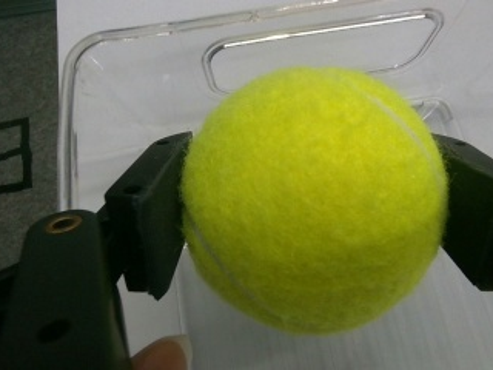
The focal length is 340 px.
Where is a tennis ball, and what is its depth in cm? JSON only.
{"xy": [313, 182], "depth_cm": 7.4}
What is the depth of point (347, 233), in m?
0.07
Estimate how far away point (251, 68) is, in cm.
18.1
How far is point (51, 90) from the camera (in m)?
0.94
